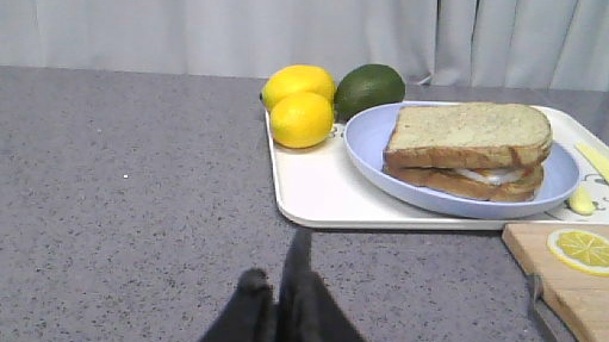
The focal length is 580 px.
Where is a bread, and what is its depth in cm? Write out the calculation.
Location: (467, 135)
Endpoints: (391, 136), (550, 134)
Apparent size = sqrt((550 - 391)^2 + (136 - 134)^2) = 159 px
True size ≈ 13.9 cm
Depth = focal length * true size / apparent size = 580 * 13.9 / 159 = 50.7 cm
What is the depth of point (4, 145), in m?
0.581
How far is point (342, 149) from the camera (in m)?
0.628
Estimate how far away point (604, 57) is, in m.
0.835
